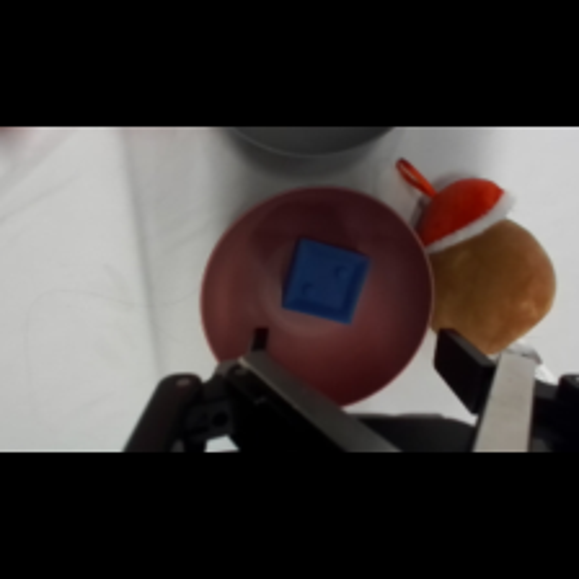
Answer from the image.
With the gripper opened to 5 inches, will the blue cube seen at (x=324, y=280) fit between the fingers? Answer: yep
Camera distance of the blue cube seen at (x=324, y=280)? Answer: It's 25.1 centimetres away.
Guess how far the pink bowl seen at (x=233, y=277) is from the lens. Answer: Roughly 25.3 centimetres.
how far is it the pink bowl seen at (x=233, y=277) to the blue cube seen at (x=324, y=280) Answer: Roughly 7.3 centimetres in a straight line.
